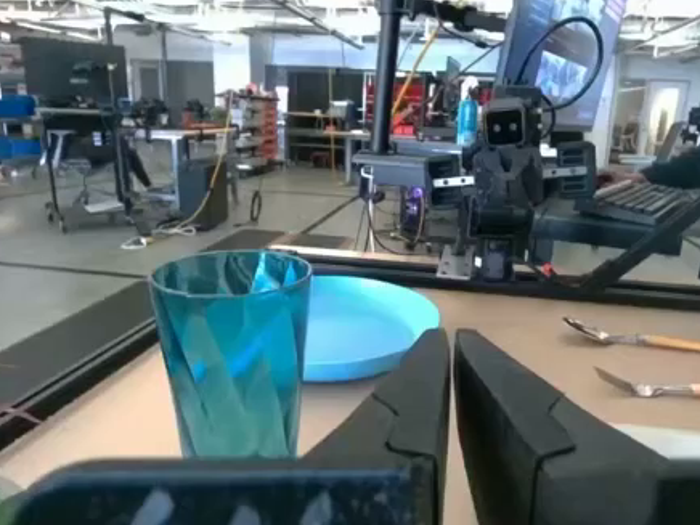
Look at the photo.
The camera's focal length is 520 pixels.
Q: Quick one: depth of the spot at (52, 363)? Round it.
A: 2.6 m.
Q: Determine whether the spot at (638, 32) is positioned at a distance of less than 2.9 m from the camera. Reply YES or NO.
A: NO.
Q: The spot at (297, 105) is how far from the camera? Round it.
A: 6.5 m.
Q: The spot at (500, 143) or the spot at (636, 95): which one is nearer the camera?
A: The spot at (500, 143).
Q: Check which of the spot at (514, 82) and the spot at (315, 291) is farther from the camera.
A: The spot at (514, 82).
